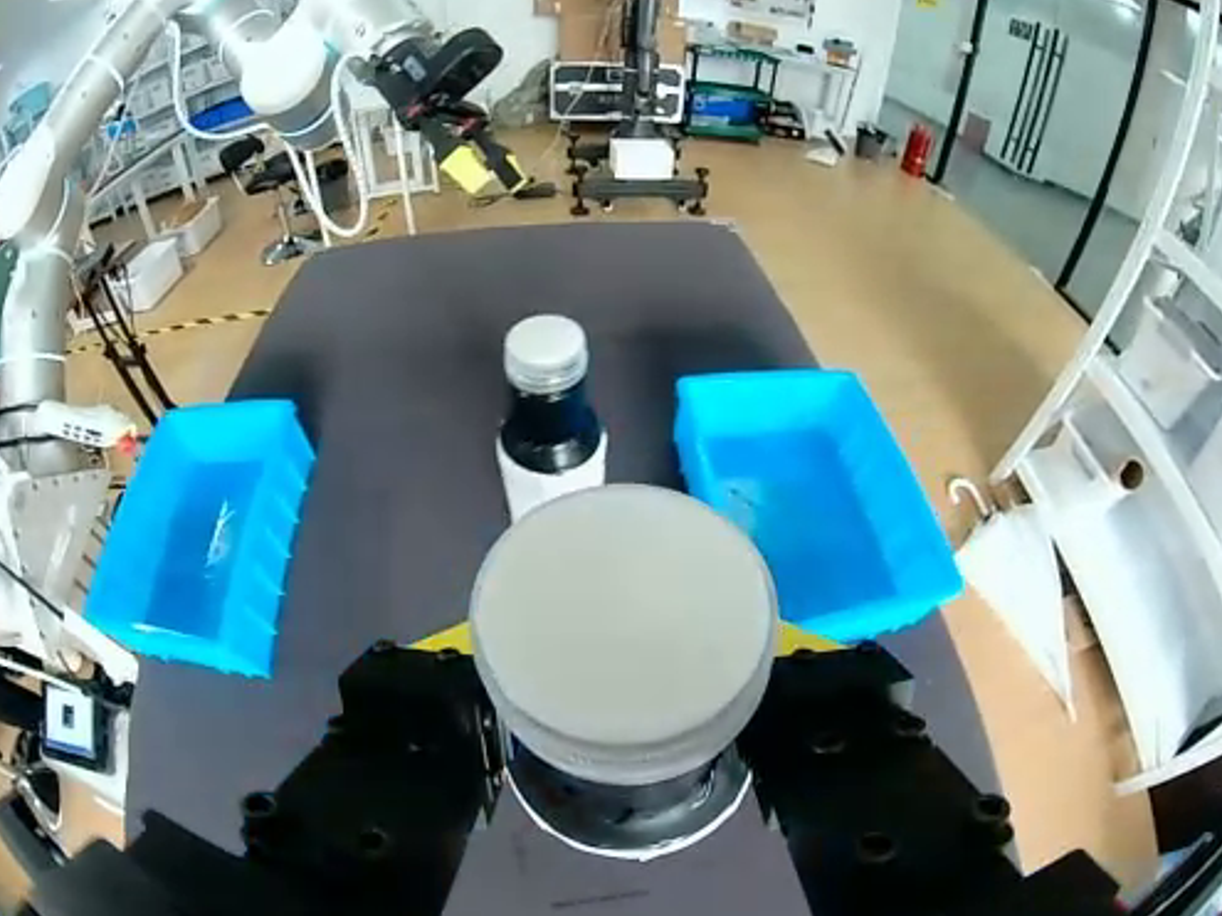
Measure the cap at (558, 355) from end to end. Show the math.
Physical span ≈ 4.1 cm
Edges: (504, 355), (588, 355)
Span in the image = 588 - 504 = 84 px
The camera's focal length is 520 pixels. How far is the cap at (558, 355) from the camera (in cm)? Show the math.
Depth = focal length * physical span / span in the image = 520 * 4.1 / 84 = 25.4 cm
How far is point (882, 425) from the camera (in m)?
0.408
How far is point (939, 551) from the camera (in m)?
0.332
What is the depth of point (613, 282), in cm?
64.8
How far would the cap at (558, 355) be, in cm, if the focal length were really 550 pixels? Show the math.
Depth = focal length * physical span / span in the image = 550 * 4.1 / 84 = 26.8 cm
